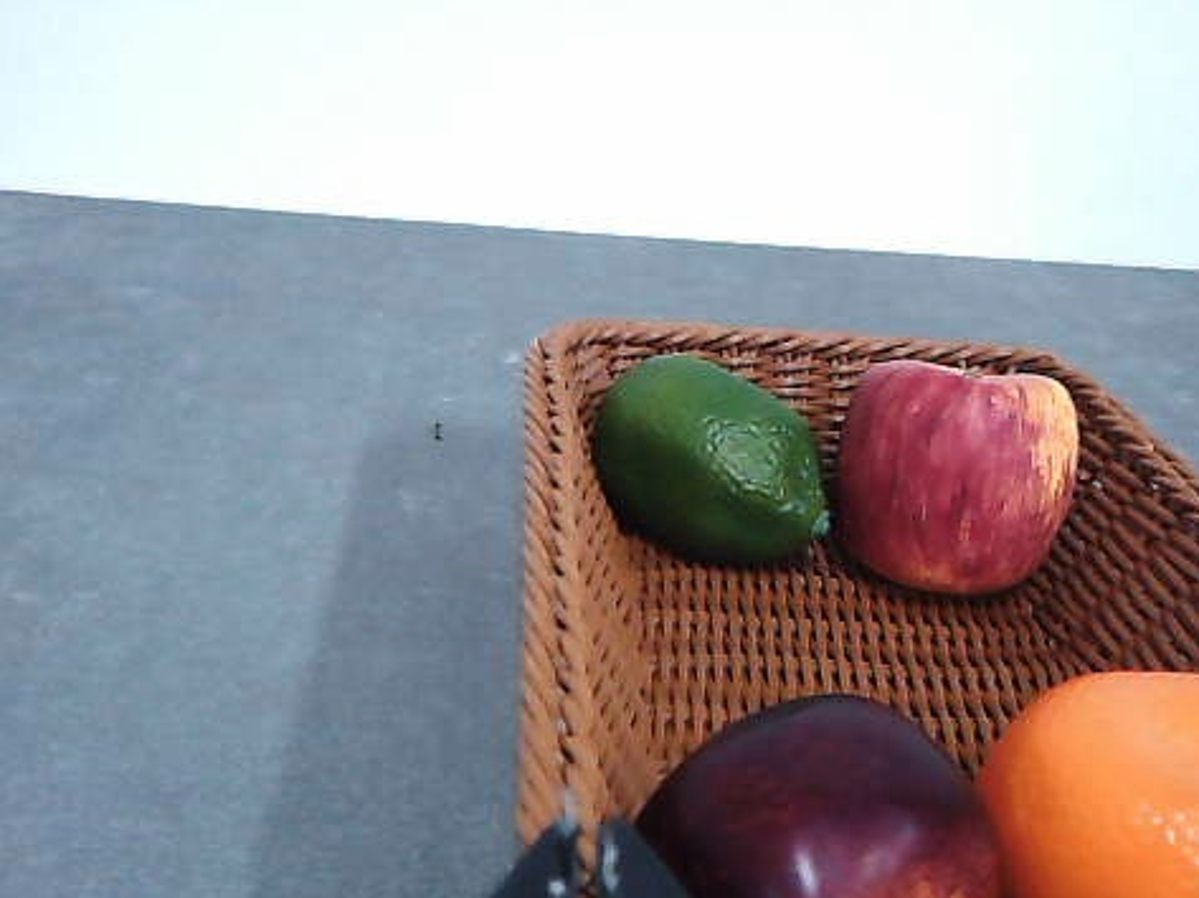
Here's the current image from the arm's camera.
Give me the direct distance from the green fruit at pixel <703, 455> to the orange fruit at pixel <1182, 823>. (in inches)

7.0 in

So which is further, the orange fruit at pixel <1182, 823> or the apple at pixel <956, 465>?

the apple

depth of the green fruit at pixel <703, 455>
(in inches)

13.7 in

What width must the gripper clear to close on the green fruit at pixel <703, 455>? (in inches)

3.2 in

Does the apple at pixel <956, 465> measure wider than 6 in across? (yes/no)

no

